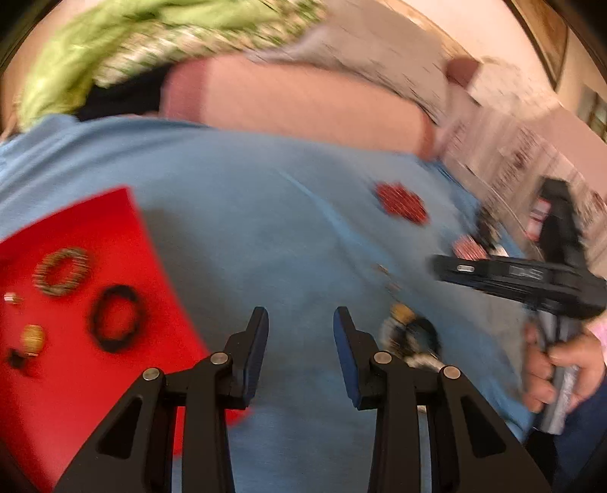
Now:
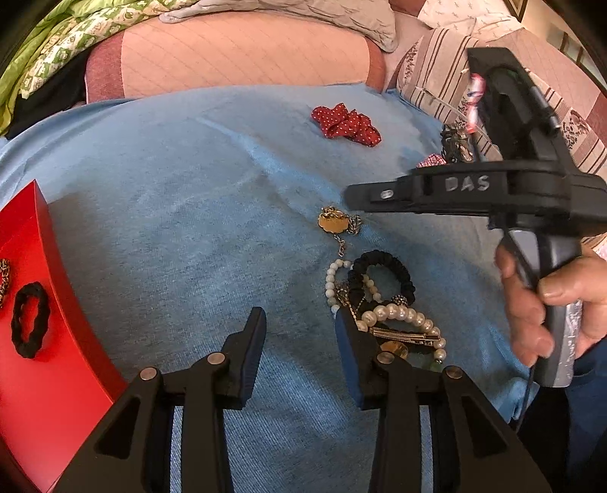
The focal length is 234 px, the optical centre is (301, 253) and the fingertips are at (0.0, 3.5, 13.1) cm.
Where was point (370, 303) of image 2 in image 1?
[409, 351]
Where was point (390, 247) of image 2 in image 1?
[426, 313]
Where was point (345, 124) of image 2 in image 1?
[403, 205]
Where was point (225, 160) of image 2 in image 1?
[307, 219]
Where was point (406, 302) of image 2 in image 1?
[434, 354]
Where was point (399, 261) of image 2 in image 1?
[432, 325]
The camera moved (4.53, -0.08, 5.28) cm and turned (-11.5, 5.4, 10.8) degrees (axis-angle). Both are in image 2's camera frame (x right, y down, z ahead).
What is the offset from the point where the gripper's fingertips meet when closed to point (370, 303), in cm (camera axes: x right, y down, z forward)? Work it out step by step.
In image 1: (409, 351)
Lens distortion: too large to triangulate
Depth by eye ≈ 15.2 cm
Right of the camera ≈ 4.7 cm
Down from the camera ≈ 3.4 cm
Offset = (right, down, depth) - fingertips = (4.7, 3.4, 15.2) - (0.0, 3.5, 13.1) = (4.7, -0.1, 2.1) cm
Between the fingers? no
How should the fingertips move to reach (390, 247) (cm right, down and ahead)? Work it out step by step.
In image 1: (426, 313)
Lens distortion: too large to triangulate
Depth by eye ≈ 19.2 cm
Right of the camera ≈ 7.7 cm
Down from the camera ≈ -0.5 cm
Offset = (right, down, depth) - fingertips = (7.7, -0.5, 19.2) - (0.0, 3.5, 13.1) = (7.7, -4.0, 6.1) cm
Between the fingers? no
